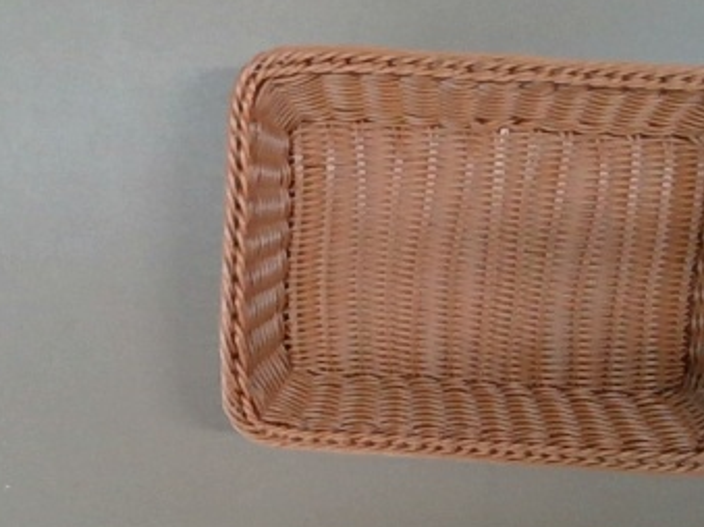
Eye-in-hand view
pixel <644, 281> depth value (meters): 0.556
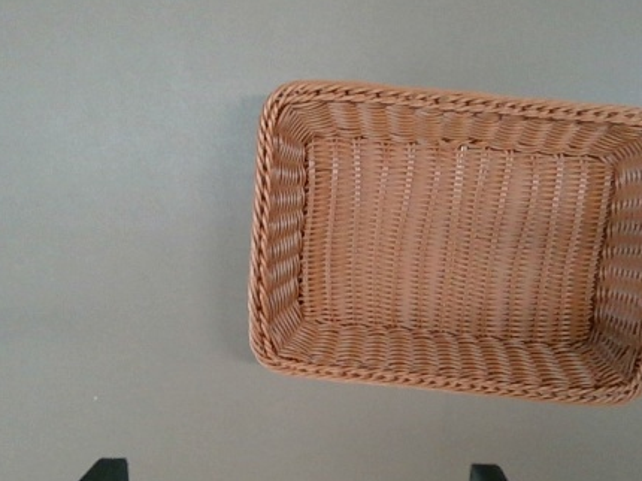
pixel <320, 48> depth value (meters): 0.526
